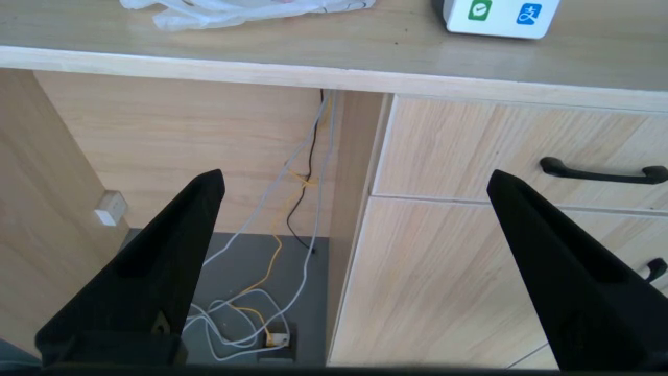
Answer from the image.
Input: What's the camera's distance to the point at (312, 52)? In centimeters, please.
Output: roughly 29.0cm
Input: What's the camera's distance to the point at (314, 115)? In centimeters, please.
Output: roughly 88.0cm
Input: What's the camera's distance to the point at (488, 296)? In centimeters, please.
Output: roughly 59.1cm
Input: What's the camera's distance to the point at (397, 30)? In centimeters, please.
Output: roughly 31.8cm
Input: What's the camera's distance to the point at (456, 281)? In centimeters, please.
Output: roughly 55.9cm
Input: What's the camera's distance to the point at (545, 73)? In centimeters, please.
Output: roughly 28.6cm
